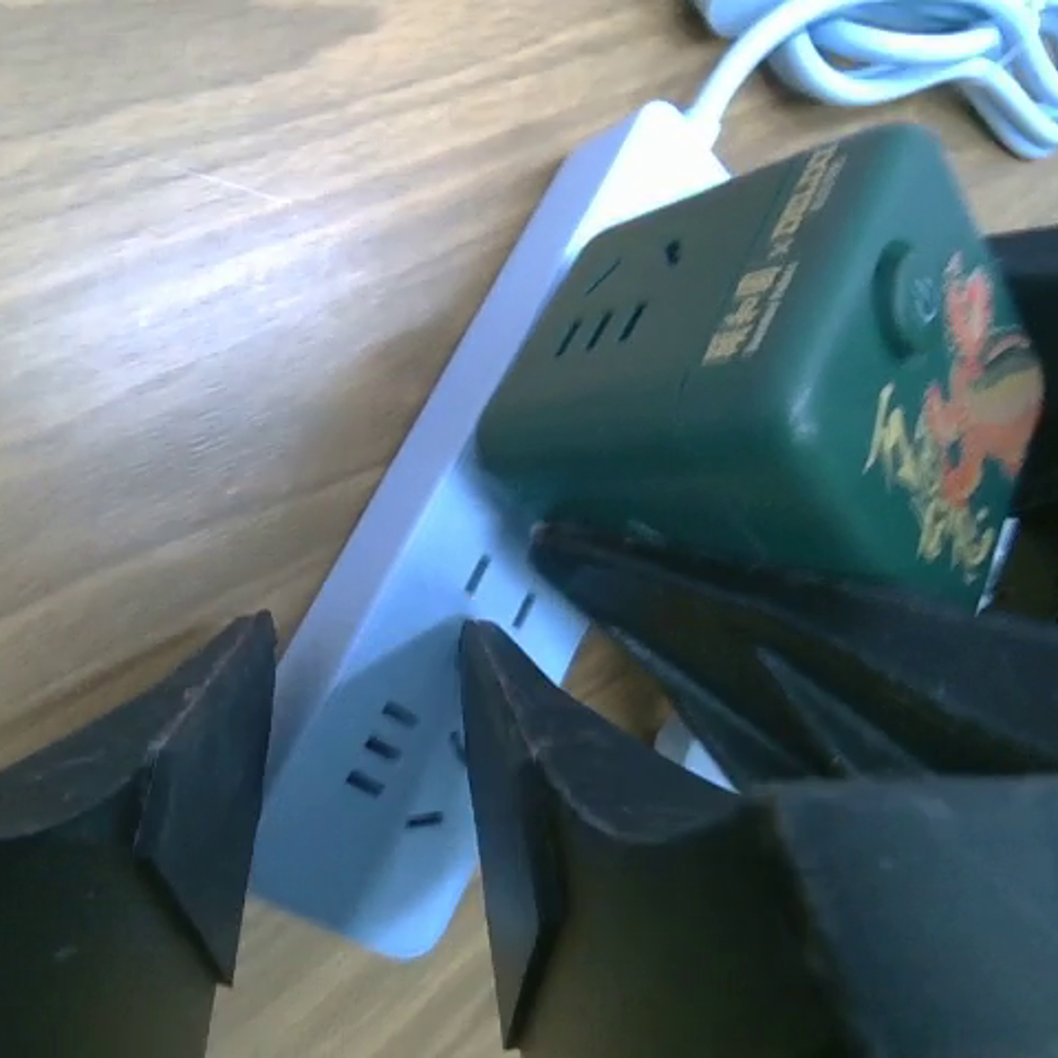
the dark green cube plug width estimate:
0.074m.
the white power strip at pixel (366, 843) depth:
0.143m.
